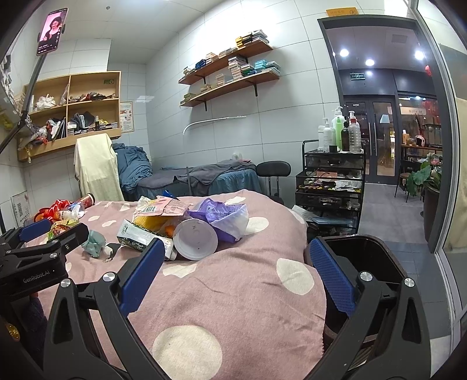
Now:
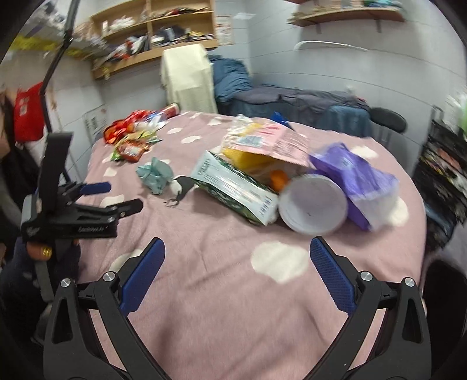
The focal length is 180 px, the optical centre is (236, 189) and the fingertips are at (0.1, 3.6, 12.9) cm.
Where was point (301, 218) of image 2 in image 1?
[192, 251]
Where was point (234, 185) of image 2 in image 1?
[144, 237]
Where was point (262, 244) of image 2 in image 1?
[169, 267]
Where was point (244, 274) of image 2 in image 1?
[160, 277]
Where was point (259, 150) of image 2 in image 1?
[154, 214]
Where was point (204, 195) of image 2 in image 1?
[127, 249]
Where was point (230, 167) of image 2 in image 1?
[140, 227]
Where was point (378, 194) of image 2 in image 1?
[227, 216]
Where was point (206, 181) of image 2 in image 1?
[127, 237]
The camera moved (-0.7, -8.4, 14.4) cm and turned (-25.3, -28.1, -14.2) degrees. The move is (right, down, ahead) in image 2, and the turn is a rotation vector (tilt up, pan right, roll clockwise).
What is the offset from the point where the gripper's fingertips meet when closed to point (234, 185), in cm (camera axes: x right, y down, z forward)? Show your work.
In image 1: (144, 237)
Lens distortion: too large to triangulate
Depth ≈ 23.4 cm
Right of the camera = (x - centre x) · depth / focal length = (234 - 236) · 23.4 / 180 = -0.3 cm
Down from the camera = (y - centre y) · depth / focal length = (185 - 189) · 23.4 / 180 = -0.5 cm
Offset = (right, down, depth) - fingertips = (-0.3, -0.5, 23.4) - (0.1, 3.6, 12.9) = (-0.4, -4.1, 10.5) cm
Would the fingertips close on that exact spot? no
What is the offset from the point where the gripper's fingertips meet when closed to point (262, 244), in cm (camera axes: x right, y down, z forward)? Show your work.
In image 1: (169, 267)
Lens distortion: too large to triangulate
Depth ≈ 20.9 cm
Right of the camera ≈ 3.1 cm
Down from the camera ≈ 6.6 cm
Offset = (right, down, depth) - fingertips = (3.1, 6.6, 20.9) - (0.1, 3.6, 12.9) = (3.0, 3.0, 8.0) cm
Would the fingertips close on that exact spot? no
